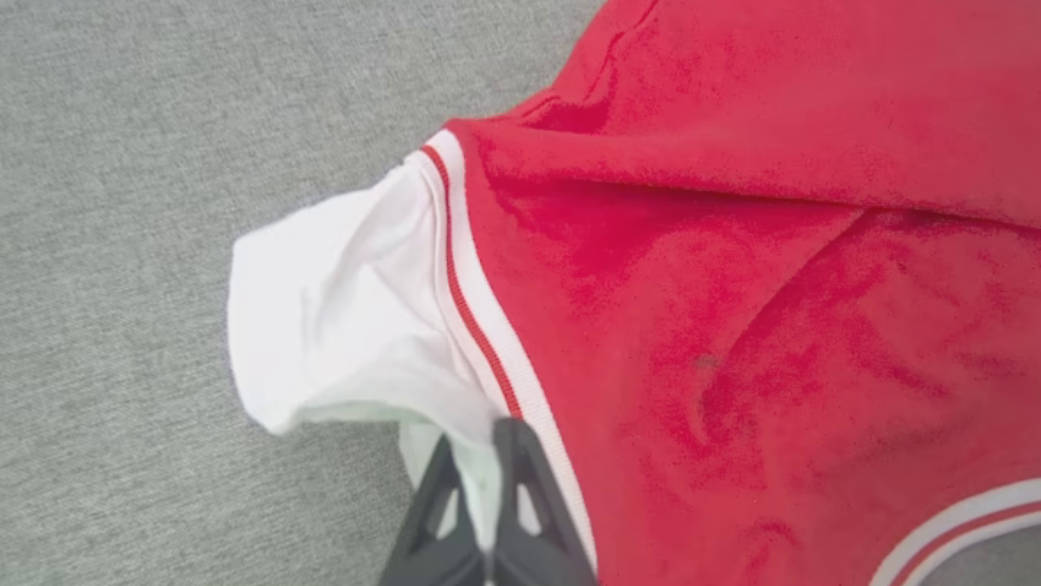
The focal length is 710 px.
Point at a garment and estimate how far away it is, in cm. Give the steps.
Pixel: (830, 323)
Edges: (591, 23), (990, 537)
Apparent size = sqrt((990 - 591)^2 + (537 - 23)^2) = 651 px
Real size ≈ 21.3 cm
Depth = focal length * real size / apparent size = 710 * 21.3 / 651 = 23.2 cm
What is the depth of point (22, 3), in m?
0.21
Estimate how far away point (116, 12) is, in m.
0.21
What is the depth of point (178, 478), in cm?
17.5
